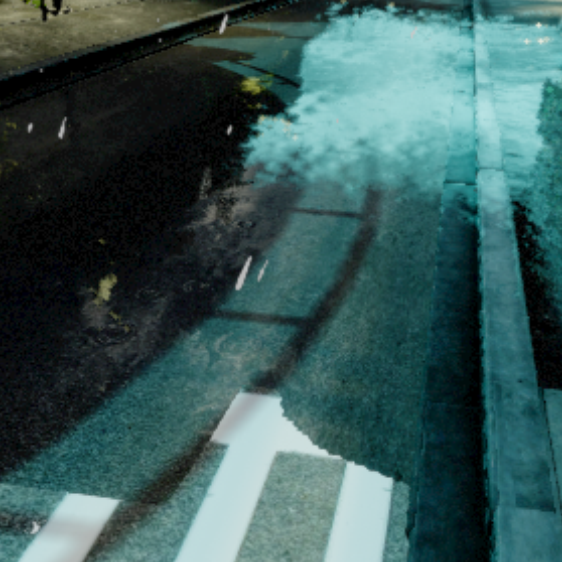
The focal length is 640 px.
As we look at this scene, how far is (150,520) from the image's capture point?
365cm

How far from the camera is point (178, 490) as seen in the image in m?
3.80

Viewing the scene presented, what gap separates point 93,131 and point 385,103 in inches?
189

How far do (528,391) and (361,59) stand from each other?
1213 cm

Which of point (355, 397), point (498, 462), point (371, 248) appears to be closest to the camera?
point (498, 462)

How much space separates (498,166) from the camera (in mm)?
7395

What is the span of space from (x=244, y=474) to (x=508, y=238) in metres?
3.25

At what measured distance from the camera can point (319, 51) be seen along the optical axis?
15.2 m

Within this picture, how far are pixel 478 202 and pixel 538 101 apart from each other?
6950 mm

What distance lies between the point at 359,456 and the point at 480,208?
336 centimetres

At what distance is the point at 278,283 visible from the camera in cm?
567

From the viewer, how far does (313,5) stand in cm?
2356

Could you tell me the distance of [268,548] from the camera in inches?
136

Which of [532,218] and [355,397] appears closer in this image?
[355,397]

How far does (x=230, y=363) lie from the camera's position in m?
4.73

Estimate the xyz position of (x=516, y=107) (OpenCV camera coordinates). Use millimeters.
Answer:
(4609, -3404, 11730)

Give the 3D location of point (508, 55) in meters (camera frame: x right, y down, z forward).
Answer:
(6.42, -6.41, 16.80)

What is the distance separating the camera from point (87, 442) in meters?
4.16

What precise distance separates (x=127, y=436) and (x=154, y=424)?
0.16 metres

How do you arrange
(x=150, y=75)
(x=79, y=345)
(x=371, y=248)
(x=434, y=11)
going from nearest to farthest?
(x=79, y=345) → (x=371, y=248) → (x=150, y=75) → (x=434, y=11)

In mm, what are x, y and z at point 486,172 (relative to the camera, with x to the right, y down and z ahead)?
(2424, -1290, 7212)

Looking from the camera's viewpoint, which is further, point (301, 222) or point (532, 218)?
point (532, 218)

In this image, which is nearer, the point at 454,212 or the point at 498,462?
the point at 498,462
